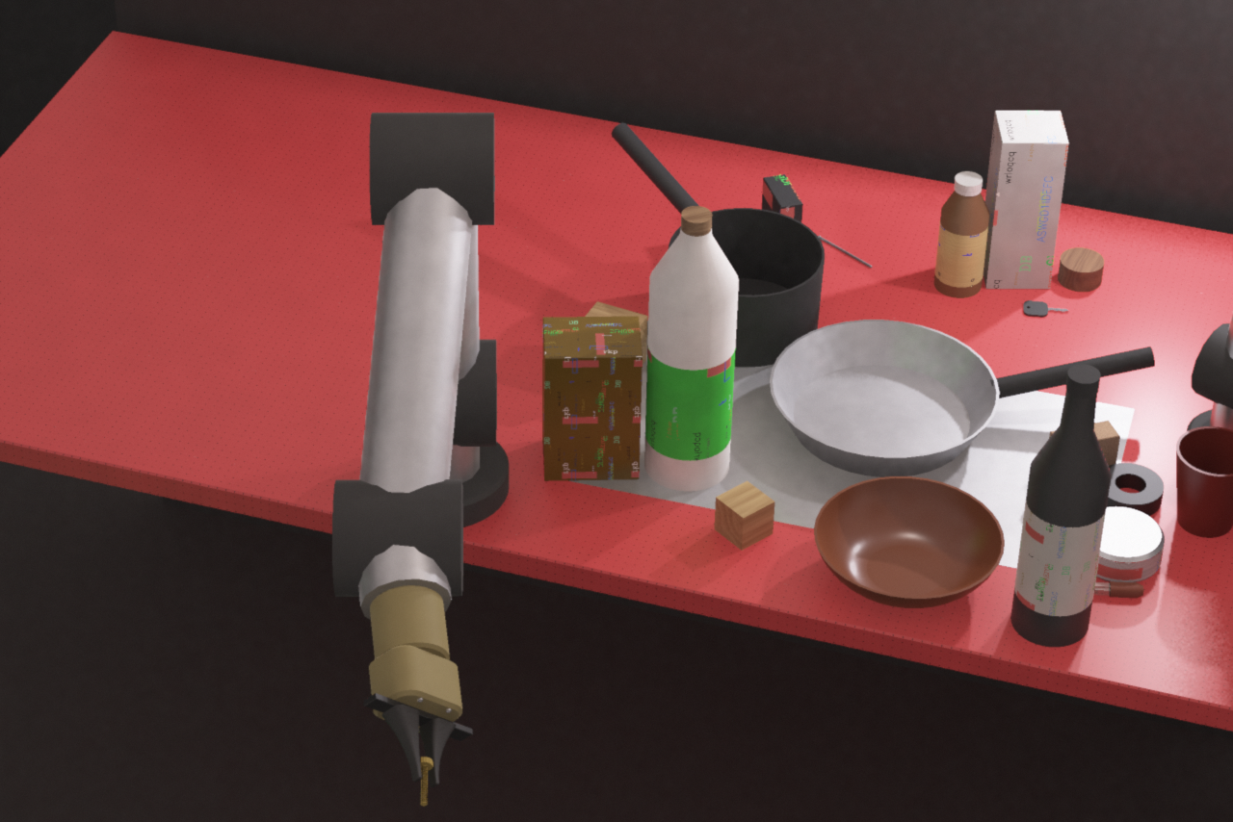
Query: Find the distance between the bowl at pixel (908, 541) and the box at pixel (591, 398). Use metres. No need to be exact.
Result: 0.3 m
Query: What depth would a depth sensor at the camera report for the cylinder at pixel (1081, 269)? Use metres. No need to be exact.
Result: 3.4 m
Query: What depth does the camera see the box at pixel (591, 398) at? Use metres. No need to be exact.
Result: 3.0 m
